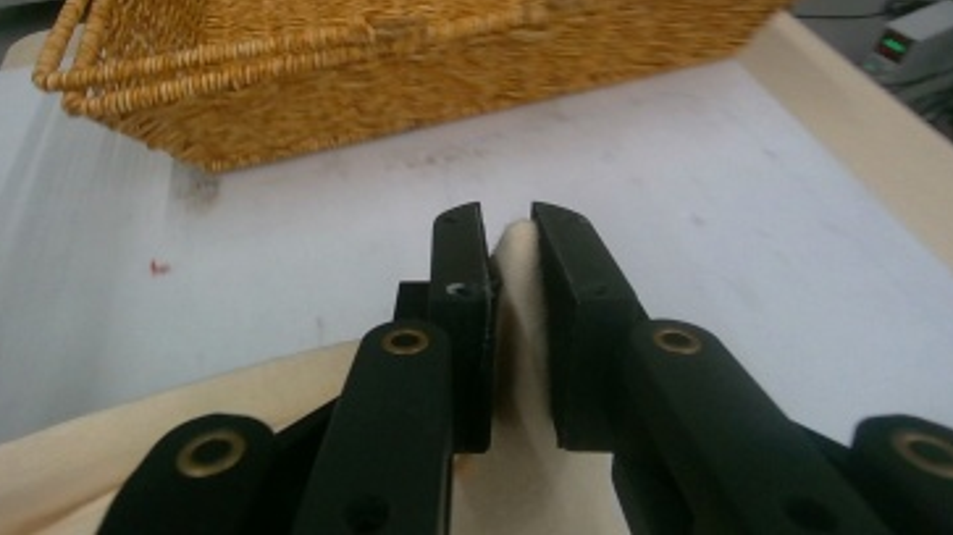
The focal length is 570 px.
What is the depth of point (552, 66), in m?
0.316
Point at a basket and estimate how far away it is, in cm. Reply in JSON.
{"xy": [248, 22], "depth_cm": 42.5}
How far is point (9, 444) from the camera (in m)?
0.208
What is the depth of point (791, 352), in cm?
23.6
